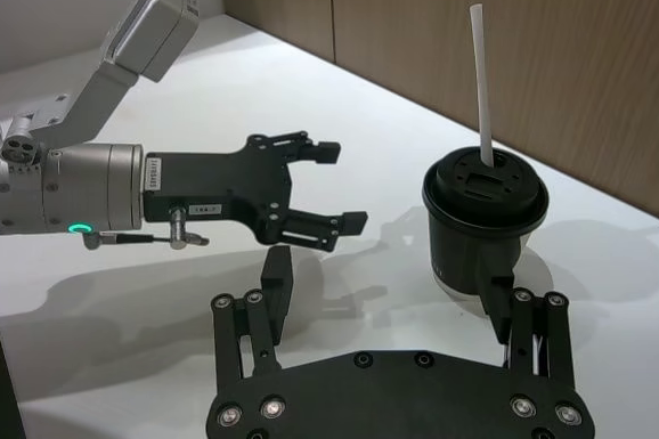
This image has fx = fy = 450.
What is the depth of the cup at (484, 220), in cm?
32.3
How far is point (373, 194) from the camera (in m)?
0.47
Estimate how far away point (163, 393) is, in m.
0.32
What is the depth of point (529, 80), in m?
0.48
